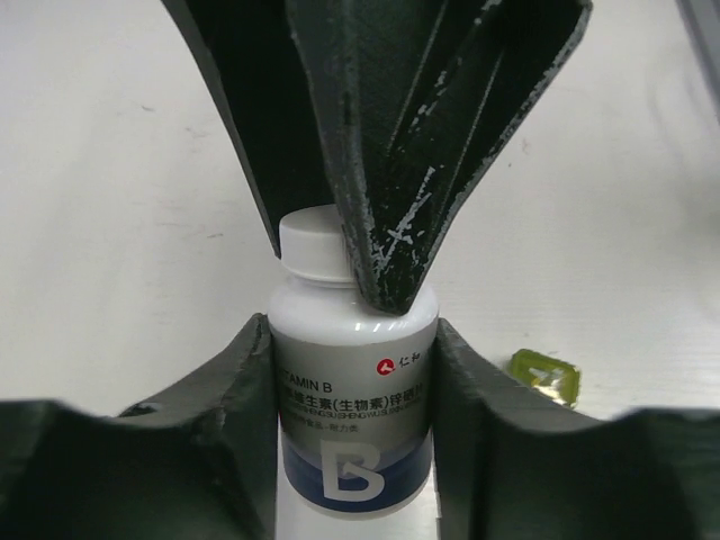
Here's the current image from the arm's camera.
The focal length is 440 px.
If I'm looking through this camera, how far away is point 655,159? about 35.7cm
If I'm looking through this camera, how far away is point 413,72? about 8.6cm
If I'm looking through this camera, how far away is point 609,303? about 31.0cm
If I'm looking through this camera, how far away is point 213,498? about 7.9cm
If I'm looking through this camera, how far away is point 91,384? about 29.5cm
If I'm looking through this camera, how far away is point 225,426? about 8.5cm
